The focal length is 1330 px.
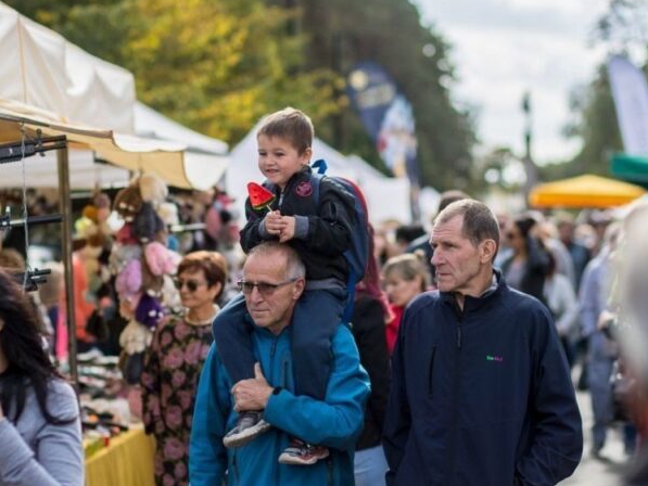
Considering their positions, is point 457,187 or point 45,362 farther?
point 457,187

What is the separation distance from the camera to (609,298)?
770 centimetres

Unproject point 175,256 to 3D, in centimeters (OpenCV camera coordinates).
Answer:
(-99, 9, 884)

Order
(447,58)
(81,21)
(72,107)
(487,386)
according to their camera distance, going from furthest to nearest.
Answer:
(447,58), (81,21), (72,107), (487,386)

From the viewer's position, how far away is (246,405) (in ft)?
15.2

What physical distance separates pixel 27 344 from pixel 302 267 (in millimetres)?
1498

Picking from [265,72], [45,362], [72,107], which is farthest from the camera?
[265,72]

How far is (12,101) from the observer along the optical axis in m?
7.09

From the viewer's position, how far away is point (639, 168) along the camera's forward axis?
16644 mm

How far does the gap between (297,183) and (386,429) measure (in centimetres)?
100

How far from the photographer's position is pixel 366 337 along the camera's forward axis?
680 centimetres

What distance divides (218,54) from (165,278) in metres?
19.3

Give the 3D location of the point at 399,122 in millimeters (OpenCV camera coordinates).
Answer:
(1831, -2921, 32342)

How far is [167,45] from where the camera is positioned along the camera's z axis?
84.7 feet

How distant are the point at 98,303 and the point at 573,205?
18147mm

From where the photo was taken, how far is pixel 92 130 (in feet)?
22.5

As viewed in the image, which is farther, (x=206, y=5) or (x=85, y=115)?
(x=206, y=5)

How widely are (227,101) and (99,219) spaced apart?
1683 cm

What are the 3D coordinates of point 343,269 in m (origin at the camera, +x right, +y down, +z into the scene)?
(0.07, 0.10, 5.12)

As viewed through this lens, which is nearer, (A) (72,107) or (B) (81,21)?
(A) (72,107)

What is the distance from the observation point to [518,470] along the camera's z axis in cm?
484

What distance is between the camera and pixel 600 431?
12.6 metres

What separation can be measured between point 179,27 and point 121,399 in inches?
672
